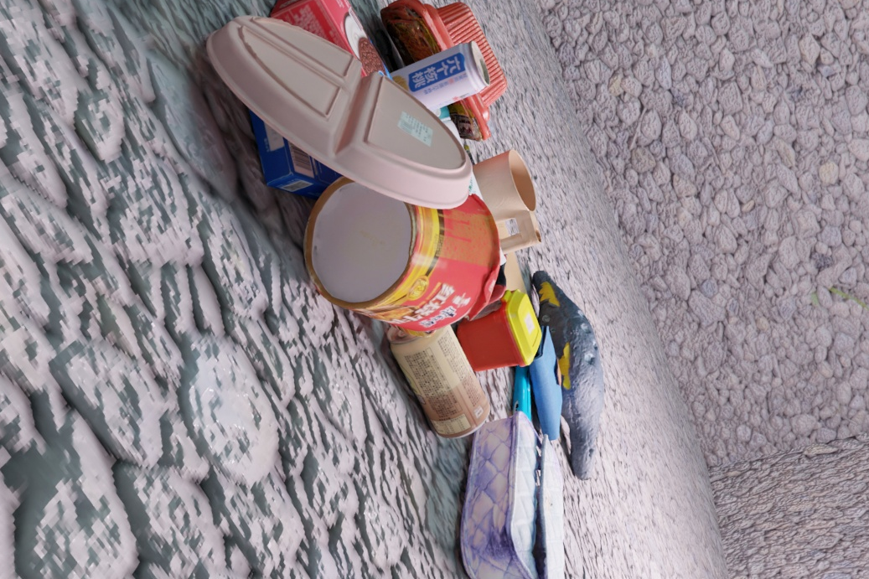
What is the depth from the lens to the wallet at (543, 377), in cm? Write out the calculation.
Edge pixels: (542, 329), (559, 436)
Real span across the line of sight ≈ 15.4 cm
Span in the image = √((559 - 542)² + (436 - 329)²) = 108 px
Focal length ≈ 770 px
Distance from the camera = focal length · real span / span in the image = 770 · 15.4 / 108 = 109.8 cm
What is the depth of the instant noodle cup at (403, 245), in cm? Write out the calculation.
Edge pixels: (304, 255), (501, 255)
Real span across the line of sight ≈ 16.0 cm
Span in the image = 501 - 304 = 197 px
Distance from the camera = focal length · real span / span in the image = 770 · 16.0 / 197 = 62.5 cm
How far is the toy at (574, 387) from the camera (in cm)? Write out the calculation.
Edge pixels: (542, 270), (588, 479)
Real span across the line of sight ≈ 33.5 cm
Span in the image = √((588 - 542)² + (479 - 270)²) = 214 px
Distance from the camera = focal length · real span / span in the image = 770 · 33.5 / 214 = 120.5 cm
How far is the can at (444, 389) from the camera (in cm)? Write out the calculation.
Edge pixels: (393, 327), (451, 438)
Real span across the line of sight ≈ 11.7 cm
Span in the image = √((451 - 393)² + (438 - 327)²) = 125 px
Distance from the camera = focal length · real span / span in the image = 770 · 11.7 / 125 = 72.1 cm
